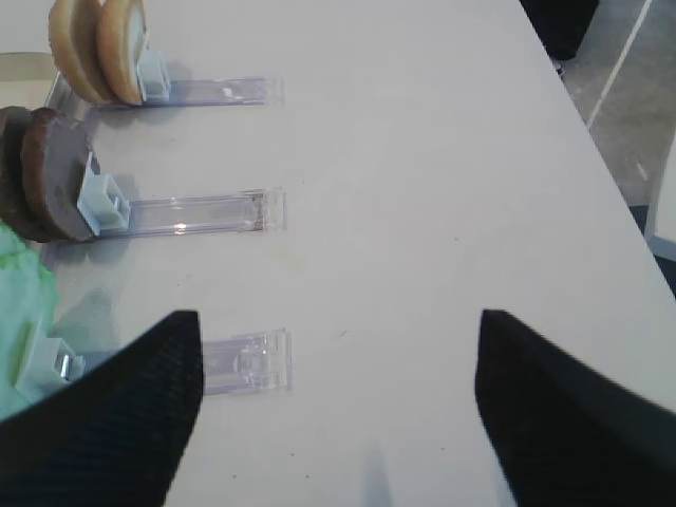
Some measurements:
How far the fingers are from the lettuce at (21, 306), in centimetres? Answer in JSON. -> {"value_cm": 24.2}
